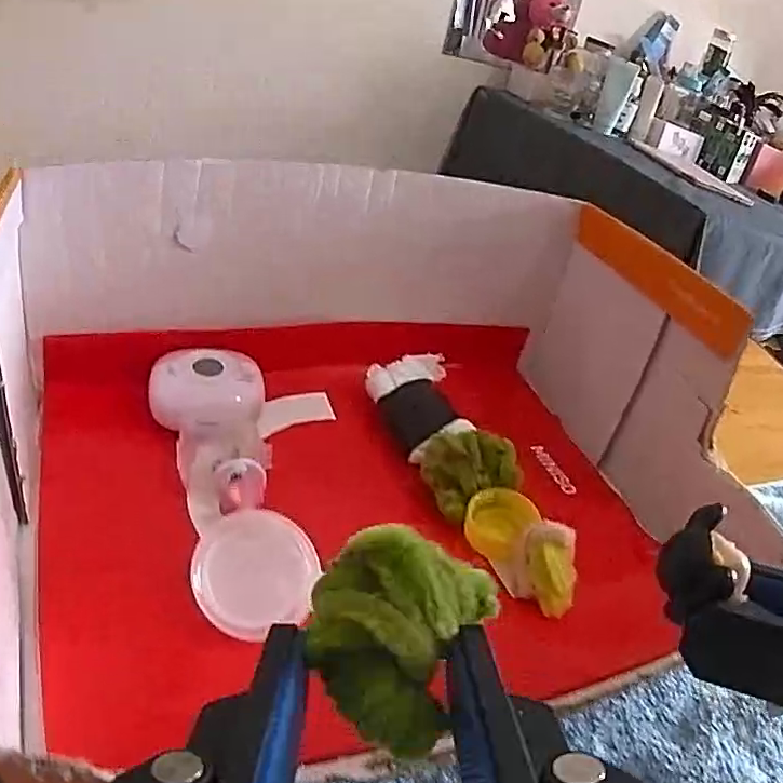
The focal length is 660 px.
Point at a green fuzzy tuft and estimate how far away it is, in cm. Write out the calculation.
Pixel: (468, 461)
Edges: (431, 490), (510, 440)
Size in pixels = √((510 − 431)² + (490 − 440)²) = 93 px
Physical size ≈ 4.0 cm
Distance = focal length × physical size ÷ size in pixels = 660 × 4.0 ÷ 93 = 28.4 cm
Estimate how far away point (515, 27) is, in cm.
112.5
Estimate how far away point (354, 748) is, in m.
0.184
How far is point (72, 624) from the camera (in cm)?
19.8
